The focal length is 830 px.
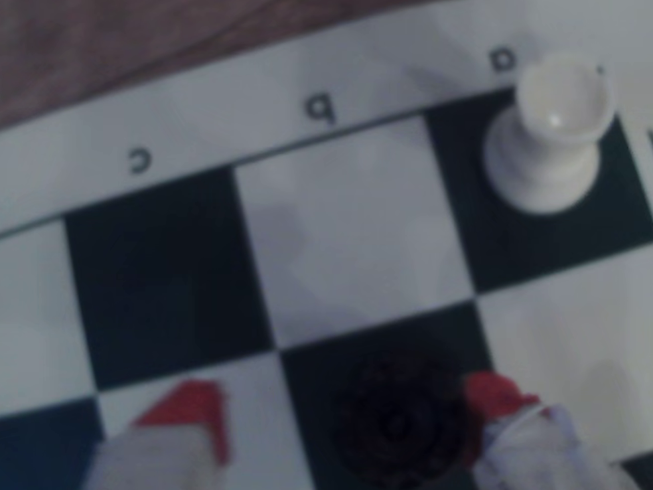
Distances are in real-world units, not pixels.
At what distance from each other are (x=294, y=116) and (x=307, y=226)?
0.022 metres

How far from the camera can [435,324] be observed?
149mm

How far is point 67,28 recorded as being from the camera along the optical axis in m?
0.171

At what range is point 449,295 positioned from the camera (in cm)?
14.9

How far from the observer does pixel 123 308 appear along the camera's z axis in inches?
6.12

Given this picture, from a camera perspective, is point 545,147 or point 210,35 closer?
point 545,147

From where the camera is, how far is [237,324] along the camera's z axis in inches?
6.00

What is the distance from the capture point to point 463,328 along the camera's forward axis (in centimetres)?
14.8

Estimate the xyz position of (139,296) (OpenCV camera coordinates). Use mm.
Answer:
(-36, 10, 156)

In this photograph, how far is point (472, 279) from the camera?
0.150 metres

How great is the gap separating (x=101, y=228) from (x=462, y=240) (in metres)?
0.071

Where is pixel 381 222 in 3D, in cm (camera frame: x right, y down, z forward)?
(1.0, -0.4, 15.3)

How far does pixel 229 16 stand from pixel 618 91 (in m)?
0.082

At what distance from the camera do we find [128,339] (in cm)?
15.4

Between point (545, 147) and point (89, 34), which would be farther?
point (89, 34)

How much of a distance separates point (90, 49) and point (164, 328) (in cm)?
6.4

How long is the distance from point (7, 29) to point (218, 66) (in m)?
0.057

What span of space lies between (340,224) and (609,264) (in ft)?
0.168

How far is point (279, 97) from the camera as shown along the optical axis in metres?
0.161

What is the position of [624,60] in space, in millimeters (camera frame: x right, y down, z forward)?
(60, -37, 154)
